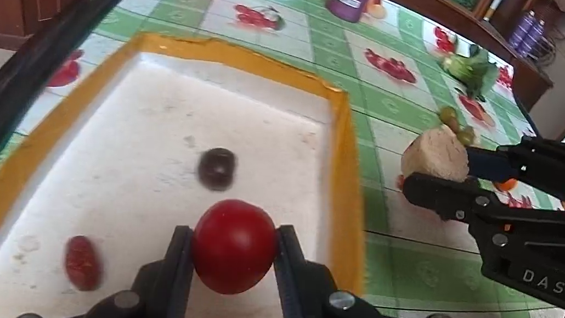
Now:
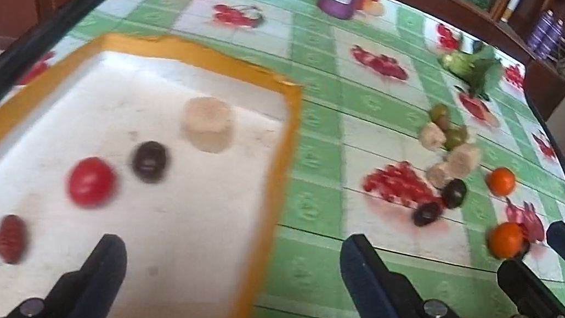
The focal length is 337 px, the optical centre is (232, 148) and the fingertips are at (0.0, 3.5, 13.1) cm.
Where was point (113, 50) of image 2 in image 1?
[151, 51]
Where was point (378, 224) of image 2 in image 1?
[412, 220]
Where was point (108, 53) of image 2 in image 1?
[146, 54]
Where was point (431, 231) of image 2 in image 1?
[454, 224]
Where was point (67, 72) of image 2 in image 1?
[110, 74]
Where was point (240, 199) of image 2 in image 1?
[302, 202]
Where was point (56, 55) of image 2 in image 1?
[84, 55]
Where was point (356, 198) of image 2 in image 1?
[394, 196]
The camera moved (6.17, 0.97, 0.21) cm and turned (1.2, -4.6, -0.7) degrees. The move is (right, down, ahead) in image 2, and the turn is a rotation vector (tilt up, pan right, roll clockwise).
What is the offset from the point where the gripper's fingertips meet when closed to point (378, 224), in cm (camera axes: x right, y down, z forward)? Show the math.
Match in image 1: (412, 220)
Lens distortion: too large to triangulate
Depth ≈ 23.5 cm
Right of the camera ≈ 11.1 cm
Down from the camera ≈ 5.8 cm
From the fingertips = (right, down, depth) - fingertips = (11.1, 5.8, 23.5) - (0.0, 3.5, 13.1) = (11.1, 2.3, 10.4) cm
Would closing now pinch that exact spot? no
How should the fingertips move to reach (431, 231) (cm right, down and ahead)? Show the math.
Match in image 1: (454, 224)
Lens distortion: too large to triangulate
Depth ≈ 24.0 cm
Right of the camera ≈ 16.6 cm
Down from the camera ≈ 6.9 cm
From the fingertips = (right, down, depth) - fingertips = (16.6, 6.9, 24.0) - (0.0, 3.5, 13.1) = (16.6, 3.4, 10.9) cm
Would closing now pinch that exact spot? no
